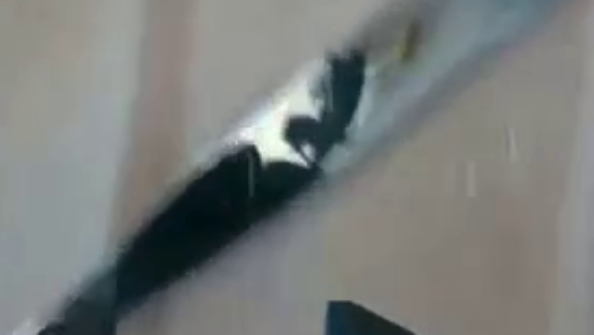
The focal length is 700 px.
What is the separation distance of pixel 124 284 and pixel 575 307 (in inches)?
3.43

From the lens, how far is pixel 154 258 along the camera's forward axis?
0.133m

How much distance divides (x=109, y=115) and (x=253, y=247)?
3.8 cm

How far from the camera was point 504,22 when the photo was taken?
0.146 meters

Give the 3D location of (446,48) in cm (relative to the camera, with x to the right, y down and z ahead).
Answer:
(2.7, -2.3, 14.4)

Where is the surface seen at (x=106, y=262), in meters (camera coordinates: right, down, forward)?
(-0.037, 0.018, 0.132)

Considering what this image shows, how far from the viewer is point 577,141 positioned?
147mm

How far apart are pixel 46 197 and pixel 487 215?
0.280 feet

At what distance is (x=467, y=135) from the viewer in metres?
0.144

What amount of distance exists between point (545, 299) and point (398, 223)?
0.104 feet

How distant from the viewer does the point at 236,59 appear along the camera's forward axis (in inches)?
5.43

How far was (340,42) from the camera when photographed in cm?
14.1

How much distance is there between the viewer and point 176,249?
0.133 metres

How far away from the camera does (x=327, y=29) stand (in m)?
0.141

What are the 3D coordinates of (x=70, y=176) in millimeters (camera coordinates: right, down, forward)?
(-44, 2, 132)

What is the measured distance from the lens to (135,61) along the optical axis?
0.442 feet

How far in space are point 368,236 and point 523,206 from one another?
30 mm
